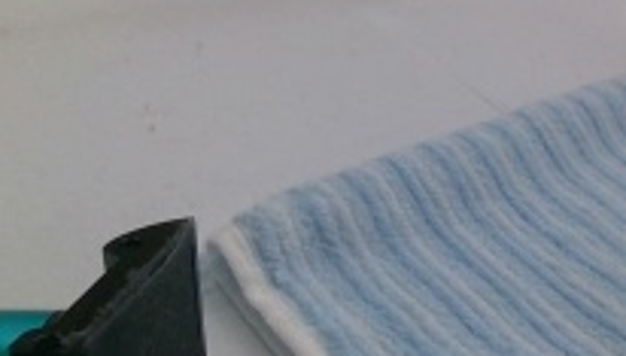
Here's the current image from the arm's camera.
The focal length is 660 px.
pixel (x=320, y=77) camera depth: 11.3 in
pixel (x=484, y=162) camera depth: 9.6 in
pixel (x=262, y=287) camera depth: 7.4 in
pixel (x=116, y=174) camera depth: 8.4 in
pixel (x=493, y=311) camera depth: 7.8 in
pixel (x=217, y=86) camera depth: 10.4 in
